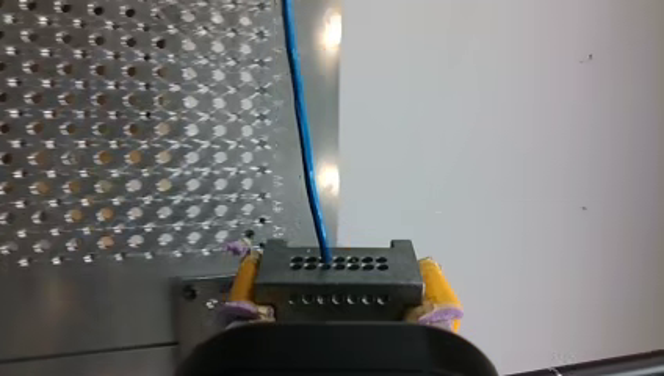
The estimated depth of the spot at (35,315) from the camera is 13 in.
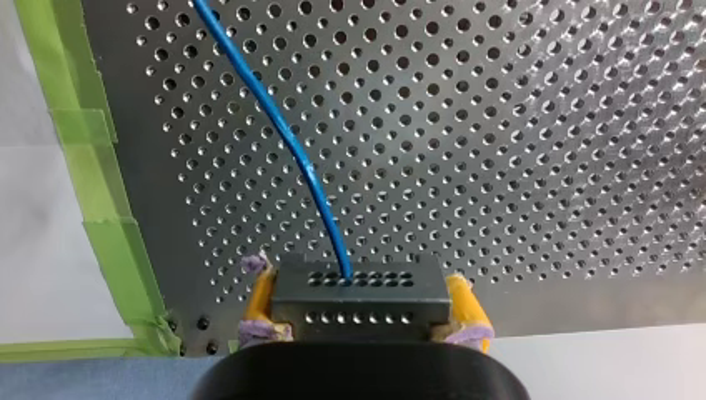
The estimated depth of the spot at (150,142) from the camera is 15 in.
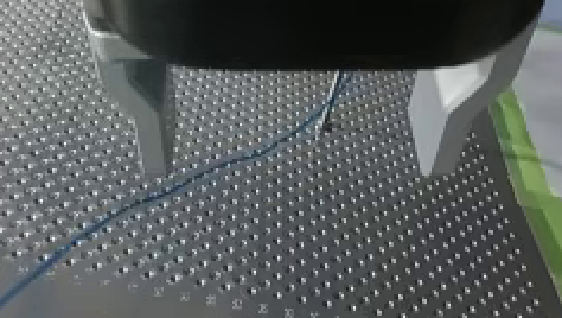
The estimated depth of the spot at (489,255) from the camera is 26 in.
